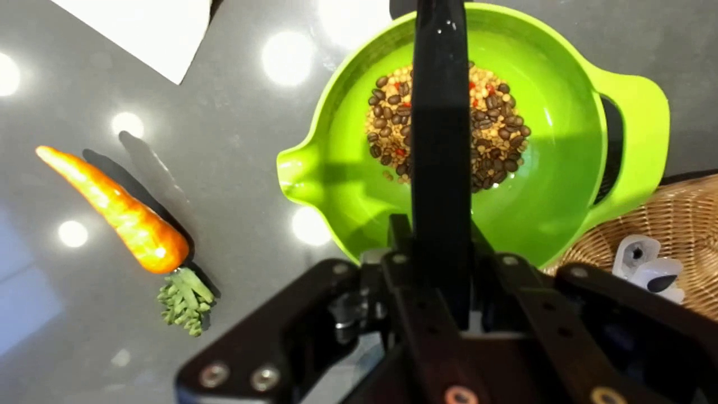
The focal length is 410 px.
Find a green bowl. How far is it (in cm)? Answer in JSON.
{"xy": [560, 184], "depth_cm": 28.7}
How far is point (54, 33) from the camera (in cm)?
34.6
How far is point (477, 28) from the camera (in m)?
0.263
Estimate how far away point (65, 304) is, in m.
0.428
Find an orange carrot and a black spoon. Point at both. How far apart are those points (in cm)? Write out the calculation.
Orange carrot: pixel (135, 221), depth: about 34.1 cm
Black spoon: pixel (442, 139), depth: about 13.8 cm
Difference in the image plane: about 21.7 cm
Depth difference = 34.1 - 13.8 = 20.3 cm
Total distance = sqrt(difference in the image plane^2 + depth difference^2) = sqrt(21.7^2 + 20.3^2) = 29.7 cm
